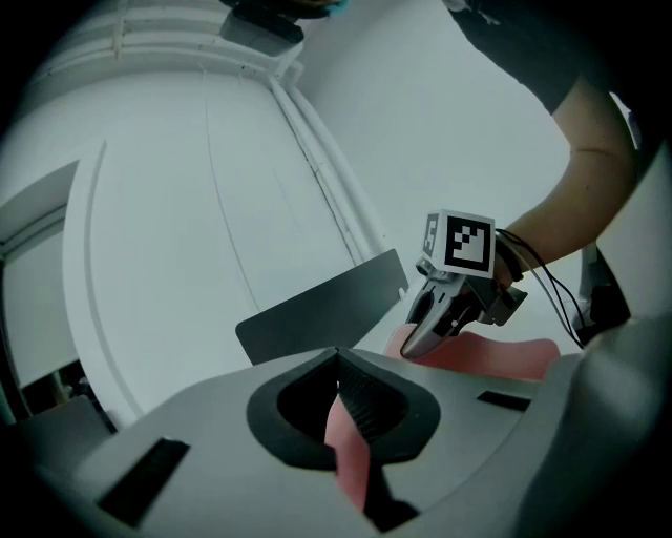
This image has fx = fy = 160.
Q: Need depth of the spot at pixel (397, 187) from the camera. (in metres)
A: 0.845 m.
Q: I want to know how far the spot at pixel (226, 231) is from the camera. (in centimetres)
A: 46.4 cm.
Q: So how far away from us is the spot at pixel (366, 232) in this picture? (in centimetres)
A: 88.9 cm.
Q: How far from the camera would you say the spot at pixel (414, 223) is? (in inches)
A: 32.9 in.
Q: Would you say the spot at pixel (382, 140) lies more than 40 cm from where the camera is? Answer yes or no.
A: Yes.
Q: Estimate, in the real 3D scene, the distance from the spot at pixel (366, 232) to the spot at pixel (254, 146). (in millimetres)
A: 752 mm.
